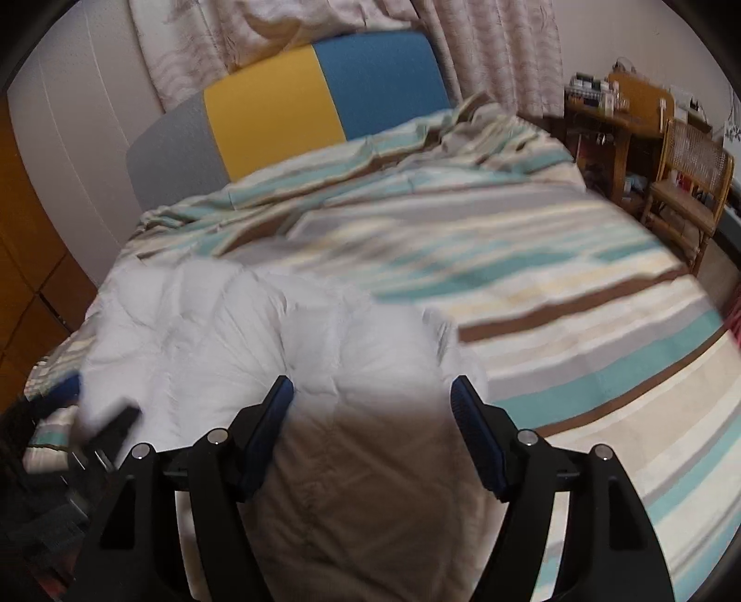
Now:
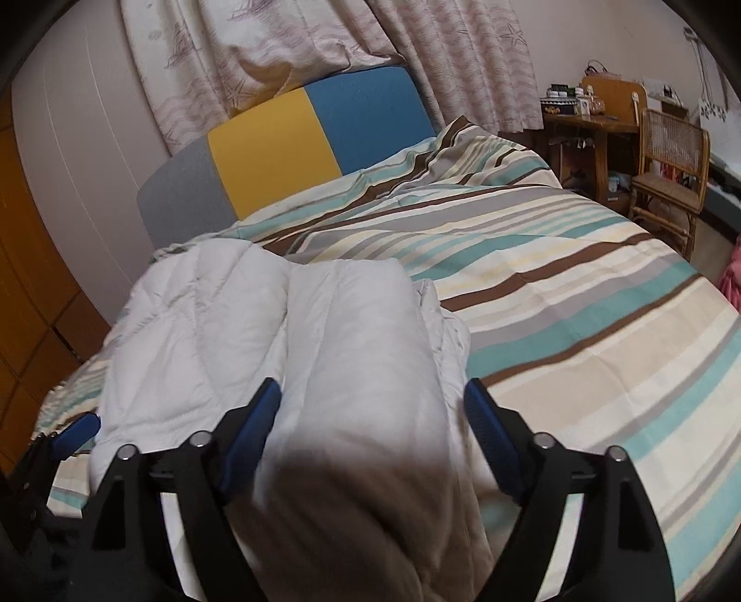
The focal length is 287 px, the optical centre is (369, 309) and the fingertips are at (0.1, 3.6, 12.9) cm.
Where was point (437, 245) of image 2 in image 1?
[458, 251]
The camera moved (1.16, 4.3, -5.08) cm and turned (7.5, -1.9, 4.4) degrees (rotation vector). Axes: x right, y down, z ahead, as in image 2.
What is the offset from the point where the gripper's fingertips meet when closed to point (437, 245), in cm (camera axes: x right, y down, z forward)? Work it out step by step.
Same point in image 1: (458, 251)
Lens distortion: small
With the camera's turn undone = (458, 251) rotated by (-7.5, 1.9, -4.4) degrees = (463, 282)
Disparity in y = 282 - 245 = 37 px
Pixels from centre = 282 - 309 = -27 px
Depth = (focal length * move down - pixels from centre * move ahead) / disparity = (287 * 4.3 - (-27) * (-5.08)) / 37 = (1234.1 - 137.16) / 37 = 1096.94 / 37 = 29.6 cm
Right of the camera ≈ 7.2 cm
Down from the camera ≈ -6.9 cm
From the fingertips = (right, down, depth) - fingertips = (7.2, -6.9, 29.6) - (0.1, 3.6, 12.9) = (7.1, -10.5, 16.7) cm
Would the fingertips close on that exact spot? no
